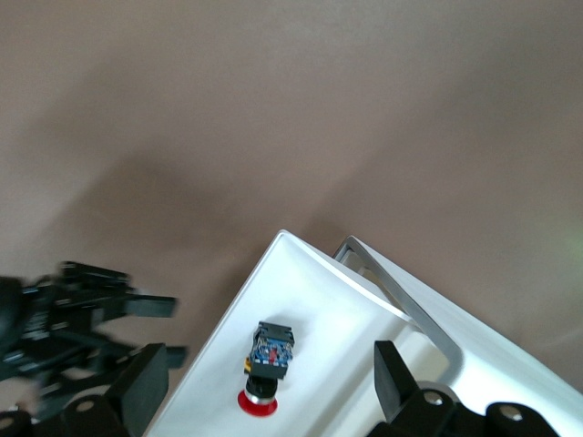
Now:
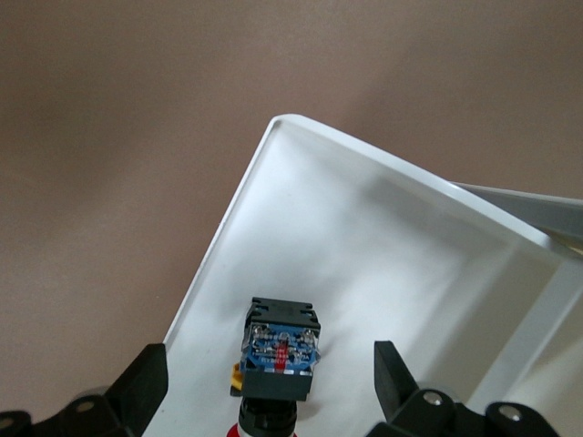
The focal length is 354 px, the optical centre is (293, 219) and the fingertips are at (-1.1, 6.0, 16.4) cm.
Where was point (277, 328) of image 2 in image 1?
[272, 341]
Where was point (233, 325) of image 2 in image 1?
[247, 335]
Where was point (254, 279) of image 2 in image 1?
[261, 311]
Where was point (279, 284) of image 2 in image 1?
[274, 312]
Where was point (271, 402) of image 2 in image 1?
[264, 379]
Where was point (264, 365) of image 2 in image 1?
[263, 360]
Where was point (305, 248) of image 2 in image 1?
[291, 298]
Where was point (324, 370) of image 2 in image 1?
[294, 364]
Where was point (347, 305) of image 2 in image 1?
[310, 329]
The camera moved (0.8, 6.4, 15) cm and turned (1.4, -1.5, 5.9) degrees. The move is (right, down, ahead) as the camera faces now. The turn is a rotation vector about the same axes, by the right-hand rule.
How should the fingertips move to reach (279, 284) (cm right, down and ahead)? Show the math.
Same point in image 1: (274, 312)
Lens distortion: small
Corrected for the turn = (274, 312) rotated by (-1.4, 1.5, -5.9) degrees = (293, 322)
Shift in y = 322 - 284 = 38 px
Pixels from centre = 322 - 219 = 103 px
Depth = (focal length * move down - pixels from centre * move ahead) / shift = (354 * 6.4 - 103 * 15) / 38 = (2265.6 - 1545) / 38 = 720.6 / 38 = 19.0 cm
Right of the camera = (x - centre x) * depth / focal length = (279 - 293) * 19.0 / 354 = -0.8 cm
Down from the camera = (y - centre y) * depth / focal length = (284 - 219) * 19.0 / 354 = 3.5 cm
From the fingertips = (right, down, depth) - fingertips = (-0.8, 3.5, 19.0) - (-1.1, 6.0, 16.4) = (0.3, -2.5, 2.6) cm
Between the fingers? no
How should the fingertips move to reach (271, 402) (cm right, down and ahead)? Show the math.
Same point in image 1: (264, 379)
Lens distortion: small
Corrected for the turn = (264, 379) rotated by (-1.4, 1.5, -5.9) degrees = (290, 391)
Shift in x = 290 - 271 = 19 px
Pixels from centre = 290 - 293 = -3 px
Depth = (focal length * move right - pixels from centre * move ahead) / shift = (354 * 0.8 - (-3) * 15) / 19 = (283.2 - (-45)) / 19 = 328.2 / 19 = 17.3 cm
Right of the camera = (x - centre x) * depth / focal length = (271 - 293) * 17.3 / 354 = -1.1 cm
Down from the camera = (y - centre y) * depth / focal length = (402 - 219) * 17.3 / 354 = 8.9 cm
From the fingertips = (right, down, depth) - fingertips = (-1.1, 8.9, 17.3) - (-1.1, 6.0, 16.4) = (0.0, 2.9, 0.9) cm
Between the fingers? no
